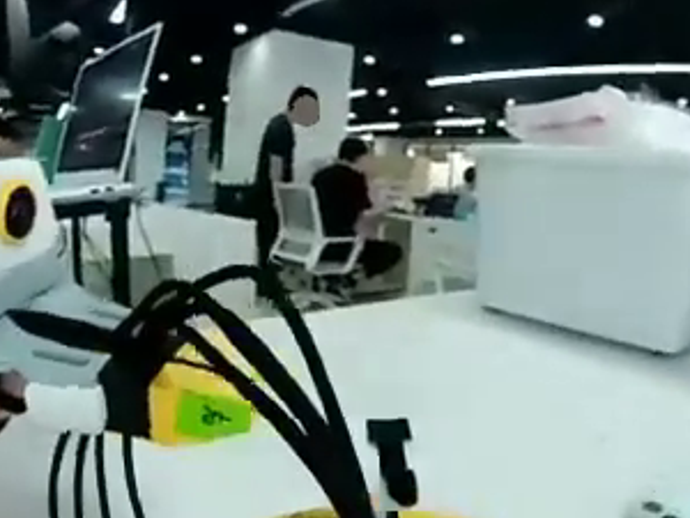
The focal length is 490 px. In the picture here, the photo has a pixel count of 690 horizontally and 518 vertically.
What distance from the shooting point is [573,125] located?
65.3cm

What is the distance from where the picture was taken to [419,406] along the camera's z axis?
43.9 cm

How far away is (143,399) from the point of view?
0.161 meters

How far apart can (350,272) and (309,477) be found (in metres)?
2.952

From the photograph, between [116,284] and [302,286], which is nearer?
[116,284]

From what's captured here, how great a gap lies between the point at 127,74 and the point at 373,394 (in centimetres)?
60.6

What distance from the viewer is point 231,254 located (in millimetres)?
2238

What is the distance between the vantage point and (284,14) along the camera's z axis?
4694 mm

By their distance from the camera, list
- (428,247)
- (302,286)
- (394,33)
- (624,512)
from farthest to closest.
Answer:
(394,33)
(302,286)
(428,247)
(624,512)

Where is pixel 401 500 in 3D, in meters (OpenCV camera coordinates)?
(0.034, 0.154, 0.282)

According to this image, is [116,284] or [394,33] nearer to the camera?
[116,284]

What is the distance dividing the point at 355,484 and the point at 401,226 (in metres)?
3.442

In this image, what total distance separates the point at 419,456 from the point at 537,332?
421 millimetres

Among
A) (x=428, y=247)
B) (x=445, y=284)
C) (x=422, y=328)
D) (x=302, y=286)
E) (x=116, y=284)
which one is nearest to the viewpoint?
(x=422, y=328)

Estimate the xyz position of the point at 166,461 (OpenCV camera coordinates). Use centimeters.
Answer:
(-13.3, 14.5, 31.6)

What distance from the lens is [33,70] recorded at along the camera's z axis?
4.213ft

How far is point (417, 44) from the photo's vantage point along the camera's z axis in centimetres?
523.4

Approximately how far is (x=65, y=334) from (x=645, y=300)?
659 millimetres

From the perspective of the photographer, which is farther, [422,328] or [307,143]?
[307,143]

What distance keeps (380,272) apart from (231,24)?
11.441 ft

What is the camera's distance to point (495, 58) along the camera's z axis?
5.083 metres

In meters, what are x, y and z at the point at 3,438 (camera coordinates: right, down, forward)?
(-0.280, 0.140, 0.302)

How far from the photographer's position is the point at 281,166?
138.03 inches
